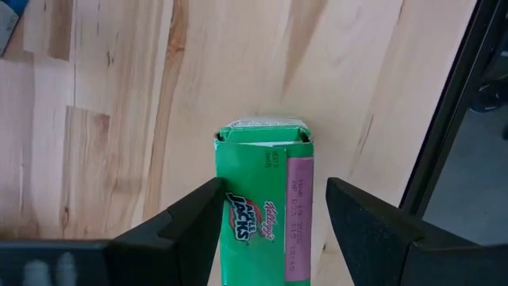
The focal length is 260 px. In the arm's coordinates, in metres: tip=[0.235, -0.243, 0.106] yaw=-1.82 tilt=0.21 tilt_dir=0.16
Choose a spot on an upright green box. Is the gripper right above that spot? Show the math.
Upright green box: at (262, 175)
Where the gripper would land: (279, 190)
Error right in the picture ~ -0.006 m
Error up in the picture ~ 0.009 m
Picture right, in the arm's axes = (cos(yaw), sin(yaw)) = (cos(-1.82), sin(-1.82)) = (-0.247, -0.969)
Picture up, in the arm's axes = (-sin(yaw), cos(yaw)) = (0.969, -0.247)
Move = error right * picture right + error up * picture up = -0.006 * (-0.247, -0.969) + 0.009 * (0.969, -0.247) = (0.010, 0.004) m
New position = tip + move = (0.235, -0.243) + (0.010, 0.004) = (0.245, -0.239) m
Distance to move = sqrt(0.010**2 + 0.004**2) = 0.011 m
Lined up (within 0.02 m)? 0.011 < 0.02, so yes
